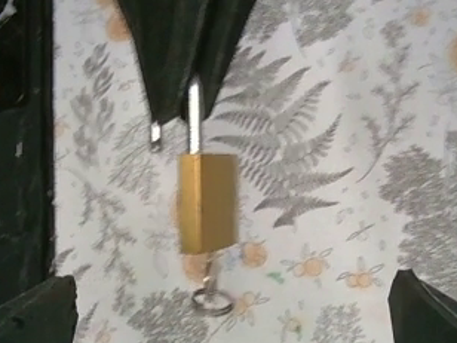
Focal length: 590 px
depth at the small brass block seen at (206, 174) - 17.9 cm.
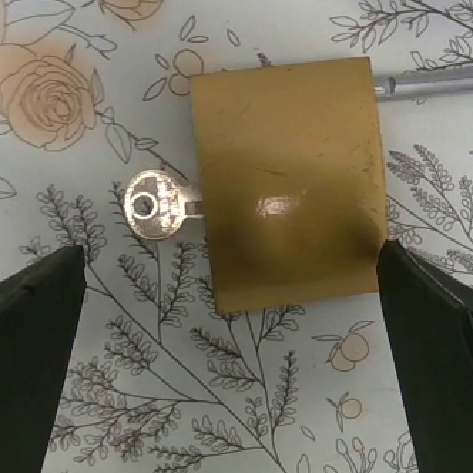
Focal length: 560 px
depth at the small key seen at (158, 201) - 15.8 cm.
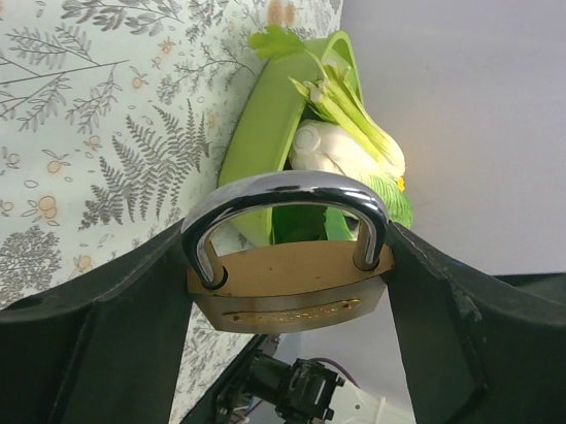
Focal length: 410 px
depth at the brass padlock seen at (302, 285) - 12.4 cm.
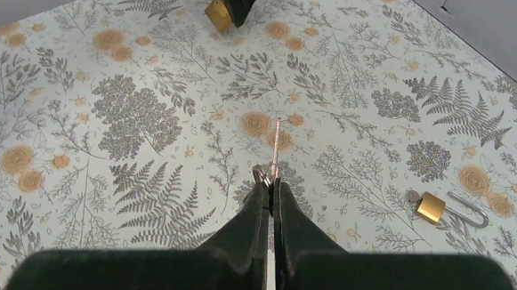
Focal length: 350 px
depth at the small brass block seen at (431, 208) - 40.3 cm.
